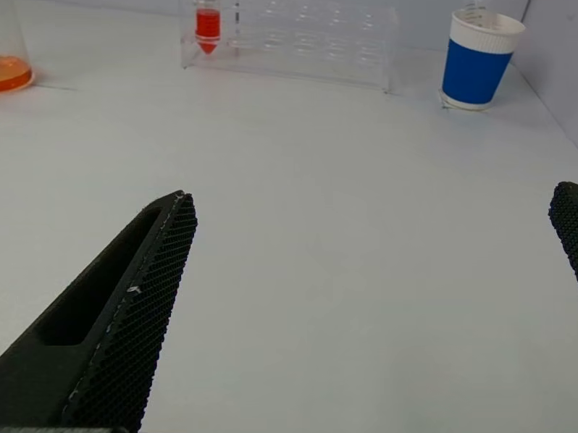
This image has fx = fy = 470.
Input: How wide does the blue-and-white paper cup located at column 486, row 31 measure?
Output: 64 millimeters.
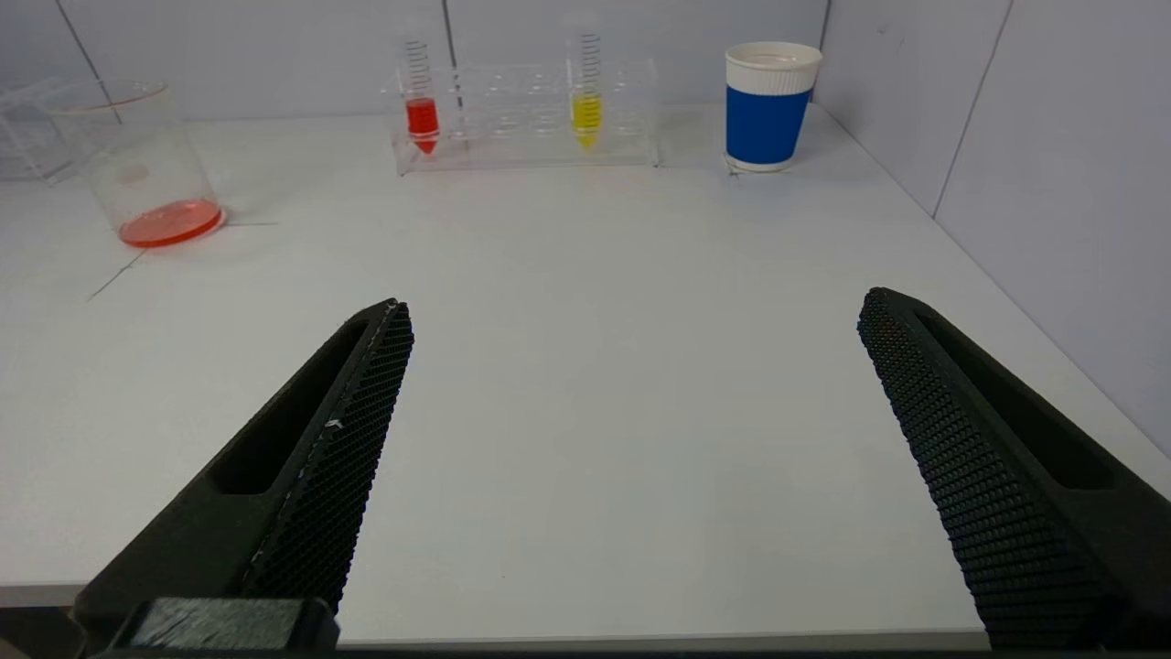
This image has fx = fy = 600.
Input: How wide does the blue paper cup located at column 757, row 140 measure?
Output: 63 millimeters.
